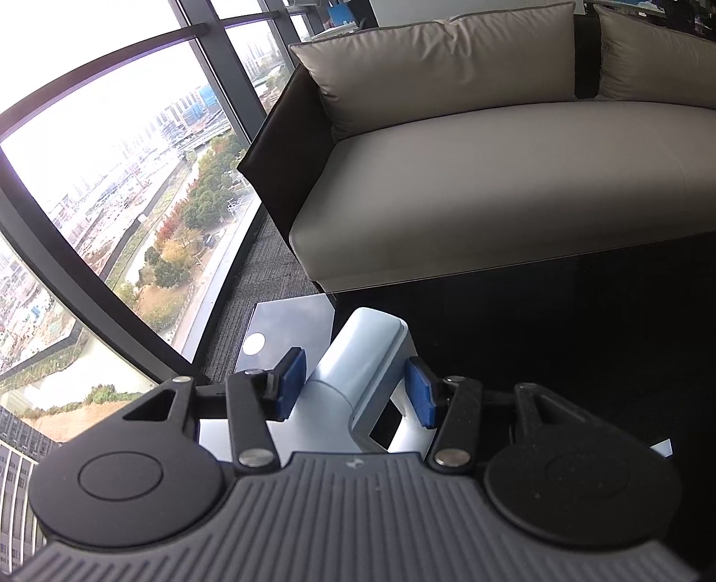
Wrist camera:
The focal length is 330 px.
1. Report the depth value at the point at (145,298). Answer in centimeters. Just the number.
110.1
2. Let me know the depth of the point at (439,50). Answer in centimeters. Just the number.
85.2
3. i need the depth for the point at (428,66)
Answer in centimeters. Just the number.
88.6
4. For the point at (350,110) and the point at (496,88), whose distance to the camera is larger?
point at (350,110)
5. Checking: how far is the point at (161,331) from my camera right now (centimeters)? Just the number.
115.2
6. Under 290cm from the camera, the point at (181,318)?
Yep.
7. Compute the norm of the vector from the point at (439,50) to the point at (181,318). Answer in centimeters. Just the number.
142.1
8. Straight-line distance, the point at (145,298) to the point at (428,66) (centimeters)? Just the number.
132.1
